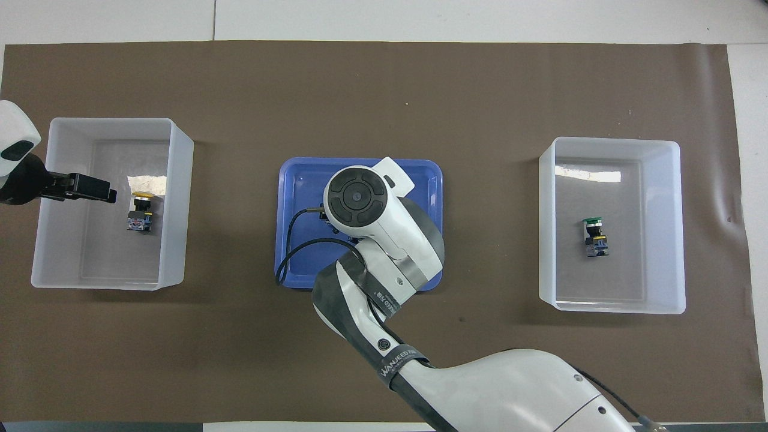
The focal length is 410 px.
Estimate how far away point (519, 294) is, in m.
0.84
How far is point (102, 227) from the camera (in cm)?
84.9
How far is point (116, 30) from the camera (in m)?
0.91
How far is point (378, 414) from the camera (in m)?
0.81
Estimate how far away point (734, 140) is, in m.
0.88
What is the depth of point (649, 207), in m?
0.84
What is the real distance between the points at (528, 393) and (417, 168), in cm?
55.2
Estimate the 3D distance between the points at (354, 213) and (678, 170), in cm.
66.2
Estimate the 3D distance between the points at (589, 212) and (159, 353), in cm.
91.5
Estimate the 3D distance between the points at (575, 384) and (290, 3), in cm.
91.3
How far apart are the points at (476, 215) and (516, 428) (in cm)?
53.8
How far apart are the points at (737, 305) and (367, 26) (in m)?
0.97
